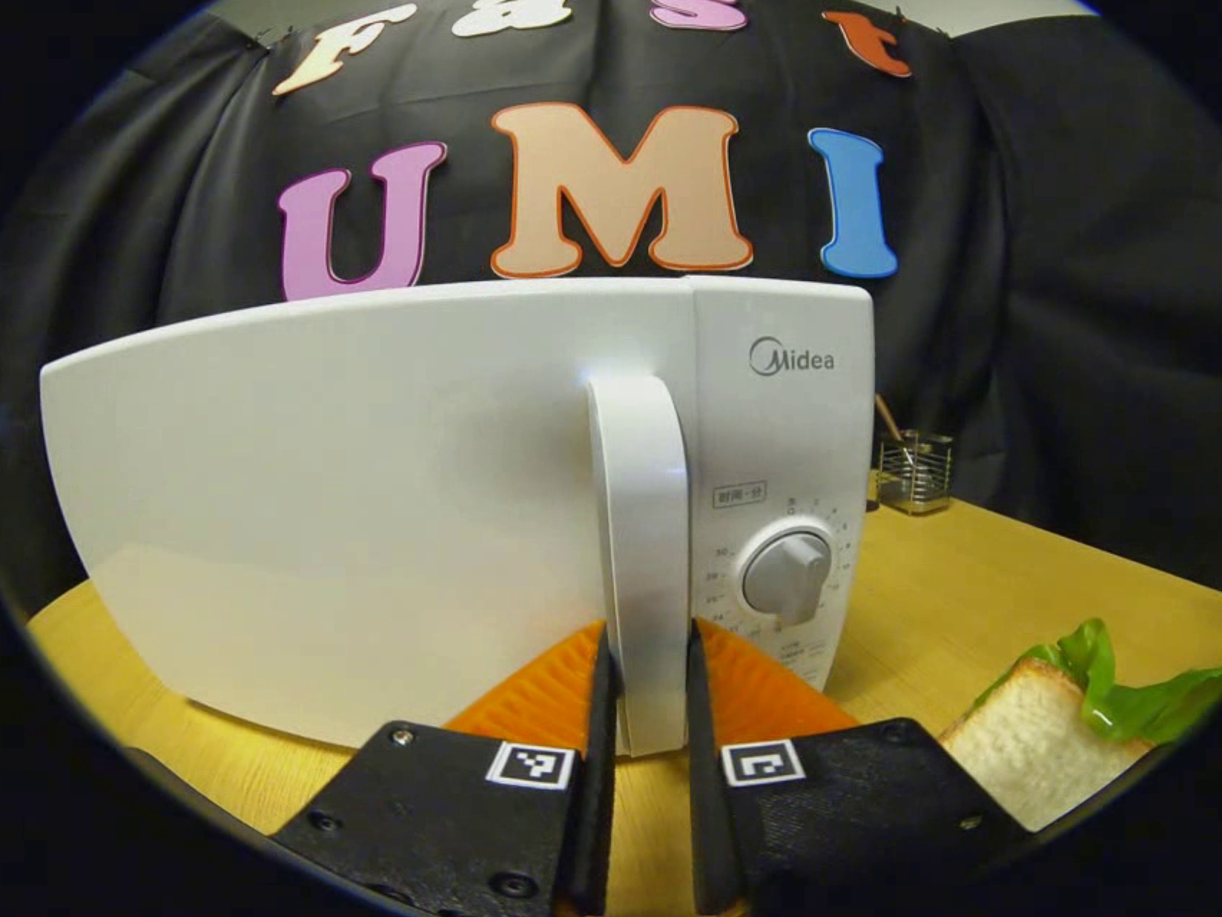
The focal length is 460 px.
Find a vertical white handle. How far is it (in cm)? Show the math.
Pixel: (641, 528)
Edges: (604, 561), (689, 553)
Size in the image = sqrt((689 - 604)^2 + (561 - 553)^2) = 85 px
Actual size: about 2.0 cm
Distance = focal length * actual size / size in the image = 460 * 2.0 / 85 = 10.8 cm
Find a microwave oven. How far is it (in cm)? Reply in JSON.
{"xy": [360, 501], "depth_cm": 11.4}
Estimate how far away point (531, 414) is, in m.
0.121
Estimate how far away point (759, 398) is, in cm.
13.6
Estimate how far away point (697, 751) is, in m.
0.067
